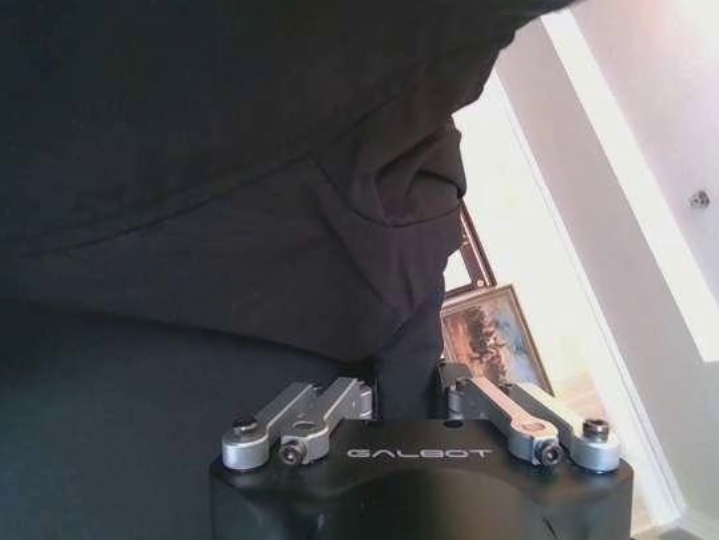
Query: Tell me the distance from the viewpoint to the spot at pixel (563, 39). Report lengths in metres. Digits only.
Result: 2.836
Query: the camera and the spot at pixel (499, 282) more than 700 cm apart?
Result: no
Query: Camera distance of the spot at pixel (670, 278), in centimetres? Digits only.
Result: 260.1
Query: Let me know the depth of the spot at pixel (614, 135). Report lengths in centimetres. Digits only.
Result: 273.4
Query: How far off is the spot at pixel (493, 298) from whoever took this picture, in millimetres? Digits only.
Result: 3616
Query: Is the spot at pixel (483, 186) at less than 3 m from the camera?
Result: no
